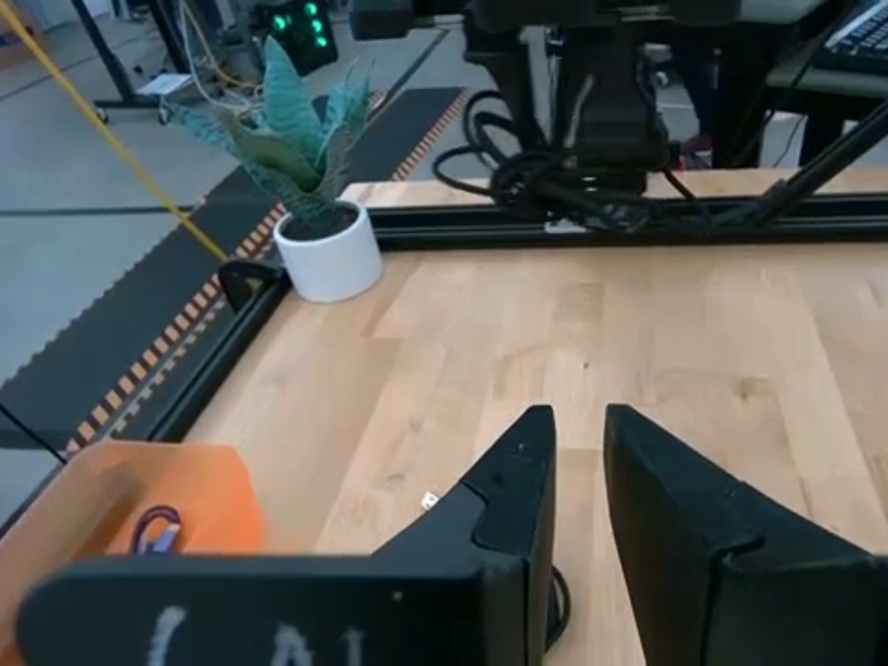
Would moving the gripper 20 inches in its pointing direction leave it still before the orange bin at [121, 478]? Nope.
What's the sideways correction so the jaws line up with the orange bin in inches? Just the number. Count right as positive. -11.9
How far do you have to raise or lower the gripper, in its own frame, to point straight at the orange bin in inches? Just the number. Count down as positive. 7.4
